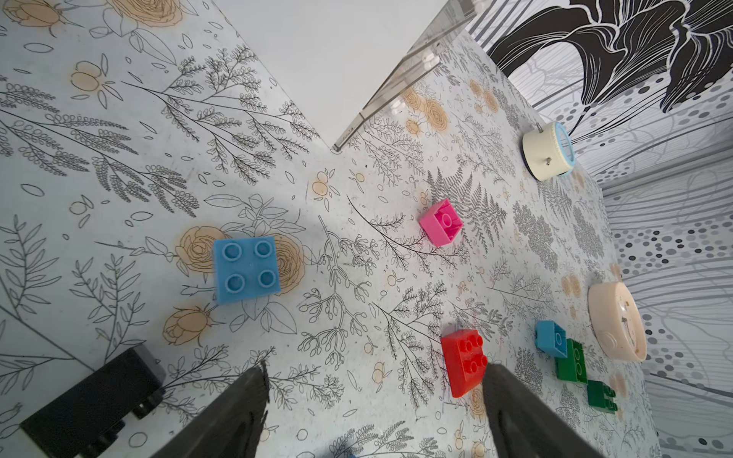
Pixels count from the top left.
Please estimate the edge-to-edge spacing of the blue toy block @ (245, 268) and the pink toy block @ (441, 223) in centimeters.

14.3 cm.

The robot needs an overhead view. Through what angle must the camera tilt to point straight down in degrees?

37°.

